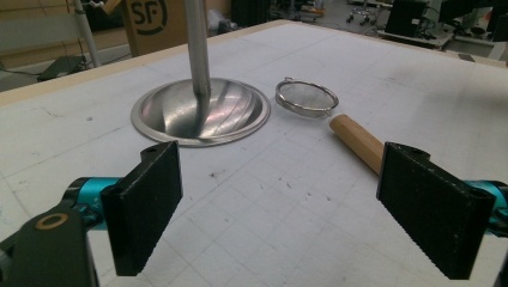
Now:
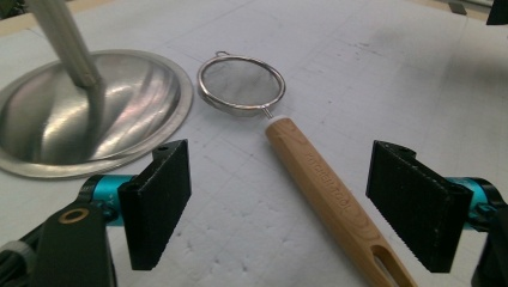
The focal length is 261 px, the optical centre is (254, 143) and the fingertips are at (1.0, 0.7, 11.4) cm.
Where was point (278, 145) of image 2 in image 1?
[341, 130]
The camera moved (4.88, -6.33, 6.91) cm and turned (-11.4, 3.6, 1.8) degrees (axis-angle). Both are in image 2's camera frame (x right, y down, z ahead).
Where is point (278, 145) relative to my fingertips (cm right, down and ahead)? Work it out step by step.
Same point in image 1: (341, 130)
Lens distortion: small
Without the rotation = (341, 130) rotated by (11.4, -3.6, -1.8) degrees = (324, 75)
Shift in y = 75 - 145 = -70 px
Pixels from centre = 75 - 143 = -68 px
Depth = (focal length * move down - pixels from centre * move ahead) / shift = (261 * (-6.33) - (-68) * 6.91) / (-70) = (-1652.13 - (-469.88)) / (-70) = -1182.25 / (-70) = 16.9 cm
Right of the camera = (x - centre x) * depth / focal length = (278 - 254) * 16.9 / 261 = 1.6 cm
Down from the camera = (y - centre y) * depth / focal length = (145 - 143) * 16.9 / 261 = 0.1 cm
Offset = (right, down, depth) - fingertips = (1.6, 0.1, 16.9) - (1.0, 0.7, 11.4) = (0.6, -0.6, 5.5) cm
Between the fingers? no
